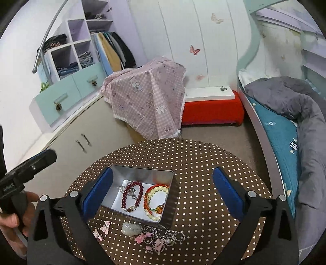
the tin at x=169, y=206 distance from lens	17.2 cm
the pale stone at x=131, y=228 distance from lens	18.2 cm
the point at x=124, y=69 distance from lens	113.3 cm
